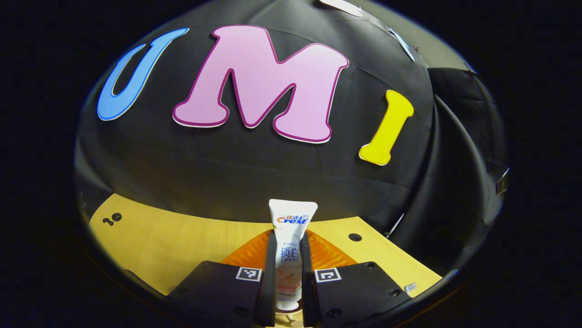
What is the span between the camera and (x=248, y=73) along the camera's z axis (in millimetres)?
227

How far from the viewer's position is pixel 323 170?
15.49 inches

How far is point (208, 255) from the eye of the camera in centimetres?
25.9

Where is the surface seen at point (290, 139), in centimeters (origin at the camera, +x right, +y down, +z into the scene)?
(0.0, -7.3, 32.3)

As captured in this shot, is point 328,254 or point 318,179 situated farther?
point 318,179

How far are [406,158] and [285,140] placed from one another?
546 millimetres

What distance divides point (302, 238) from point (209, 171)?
28.5 centimetres

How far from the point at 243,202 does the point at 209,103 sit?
0.971 feet

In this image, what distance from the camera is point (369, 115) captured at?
36.1 cm

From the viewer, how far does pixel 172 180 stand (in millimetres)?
288

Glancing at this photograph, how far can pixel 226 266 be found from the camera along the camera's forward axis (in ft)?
0.20

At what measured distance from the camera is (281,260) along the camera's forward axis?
9.7cm

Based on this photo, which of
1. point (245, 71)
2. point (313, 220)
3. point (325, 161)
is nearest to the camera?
point (245, 71)

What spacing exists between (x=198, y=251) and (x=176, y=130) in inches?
13.25

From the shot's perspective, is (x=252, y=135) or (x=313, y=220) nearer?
(x=252, y=135)

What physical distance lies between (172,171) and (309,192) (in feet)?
1.26

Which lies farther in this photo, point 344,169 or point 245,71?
point 344,169

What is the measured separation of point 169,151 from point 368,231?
73.7 centimetres

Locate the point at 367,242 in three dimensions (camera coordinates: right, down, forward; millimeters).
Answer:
(284, 312, 419)

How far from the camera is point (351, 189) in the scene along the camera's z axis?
1.530 ft

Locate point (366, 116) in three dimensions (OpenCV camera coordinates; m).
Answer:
(0.219, -0.167, 0.360)

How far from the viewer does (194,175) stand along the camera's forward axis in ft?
0.98

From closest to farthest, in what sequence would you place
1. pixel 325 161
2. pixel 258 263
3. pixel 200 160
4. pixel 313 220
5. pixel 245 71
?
pixel 258 263 < pixel 245 71 < pixel 200 160 < pixel 325 161 < pixel 313 220
